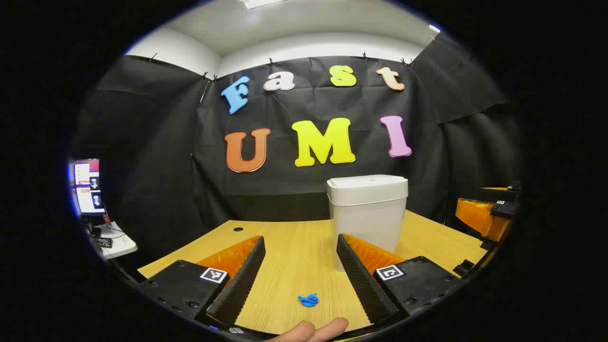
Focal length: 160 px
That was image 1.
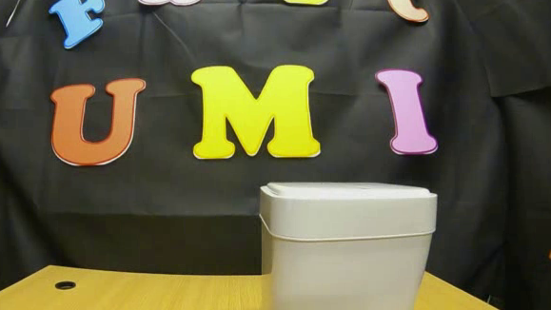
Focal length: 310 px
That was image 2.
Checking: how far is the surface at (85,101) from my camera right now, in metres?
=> approximately 0.721 m
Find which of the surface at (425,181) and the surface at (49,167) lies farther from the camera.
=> the surface at (425,181)
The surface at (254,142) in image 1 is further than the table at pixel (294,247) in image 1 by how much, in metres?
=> approximately 0.361 m
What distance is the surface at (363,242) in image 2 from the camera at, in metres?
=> approximately 0.255 m
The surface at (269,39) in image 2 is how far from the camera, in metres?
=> approximately 0.875 m
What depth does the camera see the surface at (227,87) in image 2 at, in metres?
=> approximately 0.814 m
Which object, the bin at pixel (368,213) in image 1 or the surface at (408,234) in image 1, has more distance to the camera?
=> the surface at (408,234) in image 1
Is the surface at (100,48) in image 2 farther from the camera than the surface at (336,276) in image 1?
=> yes
